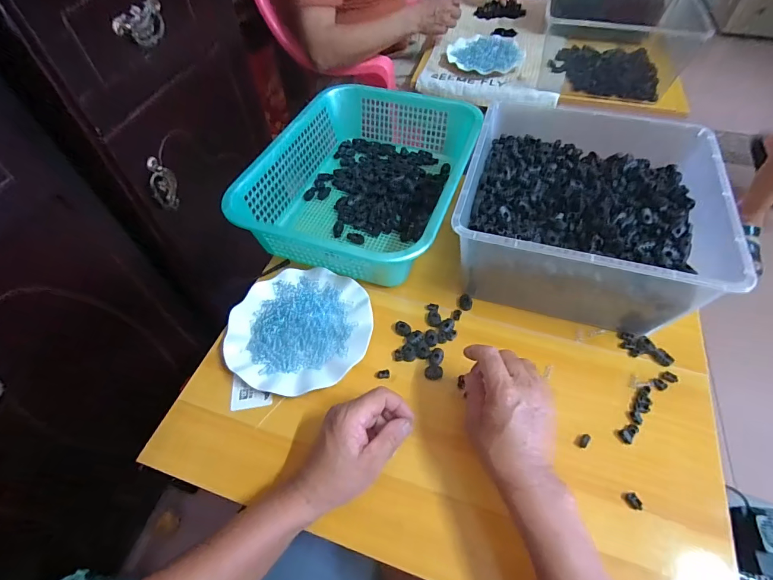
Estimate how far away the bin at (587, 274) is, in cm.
54.1
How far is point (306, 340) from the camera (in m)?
0.51
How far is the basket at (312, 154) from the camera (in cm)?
64.0
